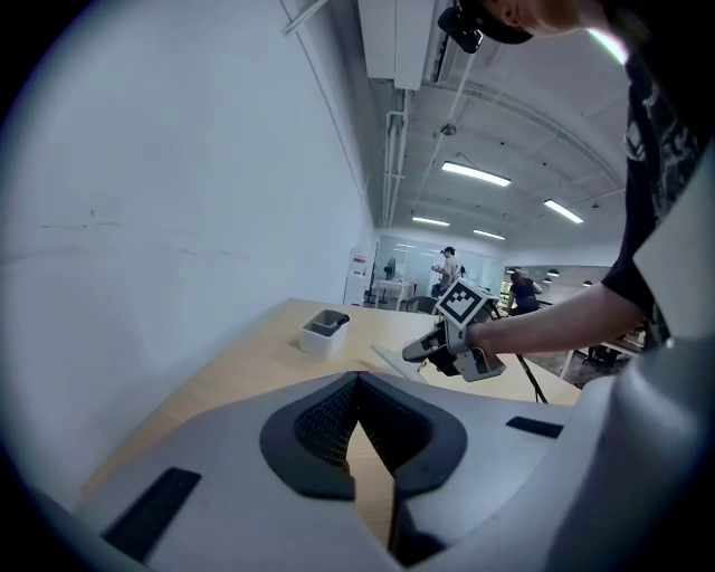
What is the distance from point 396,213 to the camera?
5.019 metres

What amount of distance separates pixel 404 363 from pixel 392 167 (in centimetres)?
344.3

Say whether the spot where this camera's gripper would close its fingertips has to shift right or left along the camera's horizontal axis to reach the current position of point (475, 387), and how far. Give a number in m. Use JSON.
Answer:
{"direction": "right", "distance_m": 0.287}

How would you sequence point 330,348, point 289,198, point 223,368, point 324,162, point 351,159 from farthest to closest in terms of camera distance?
point 351,159 > point 324,162 > point 289,198 > point 330,348 > point 223,368

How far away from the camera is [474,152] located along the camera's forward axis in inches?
92.60

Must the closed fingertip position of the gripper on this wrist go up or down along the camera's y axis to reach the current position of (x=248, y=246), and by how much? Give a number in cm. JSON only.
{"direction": "up", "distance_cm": 22.9}

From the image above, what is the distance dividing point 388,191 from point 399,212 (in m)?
1.739

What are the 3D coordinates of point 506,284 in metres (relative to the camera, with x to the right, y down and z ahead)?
(4.695, -0.159, 4.227)

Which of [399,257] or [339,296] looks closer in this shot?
[339,296]

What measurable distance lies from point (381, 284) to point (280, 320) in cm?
319.3

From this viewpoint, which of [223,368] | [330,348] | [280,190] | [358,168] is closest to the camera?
[223,368]

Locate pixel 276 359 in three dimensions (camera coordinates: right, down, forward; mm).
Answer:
(-184, 163, 357)

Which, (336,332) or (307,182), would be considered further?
(307,182)

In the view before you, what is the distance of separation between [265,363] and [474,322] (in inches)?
16.31

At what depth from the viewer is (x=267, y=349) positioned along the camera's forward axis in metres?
0.391

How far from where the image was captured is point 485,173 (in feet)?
6.510

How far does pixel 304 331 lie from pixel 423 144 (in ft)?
13.119

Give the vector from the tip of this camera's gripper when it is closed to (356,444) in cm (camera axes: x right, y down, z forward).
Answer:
(-0.6, 16.3, 7.7)

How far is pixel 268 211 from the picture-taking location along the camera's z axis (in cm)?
68.3

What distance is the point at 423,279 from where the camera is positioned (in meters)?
4.861

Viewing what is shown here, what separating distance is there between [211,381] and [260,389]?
97mm

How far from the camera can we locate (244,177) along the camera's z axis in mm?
492

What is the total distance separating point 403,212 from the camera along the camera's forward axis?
4.984 m

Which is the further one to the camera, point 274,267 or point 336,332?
point 274,267

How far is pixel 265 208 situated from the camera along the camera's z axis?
2.147 ft

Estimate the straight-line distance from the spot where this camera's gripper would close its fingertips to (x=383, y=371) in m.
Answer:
0.312

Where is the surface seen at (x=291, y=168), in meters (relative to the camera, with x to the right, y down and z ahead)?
(-0.342, -0.645, 0.751)
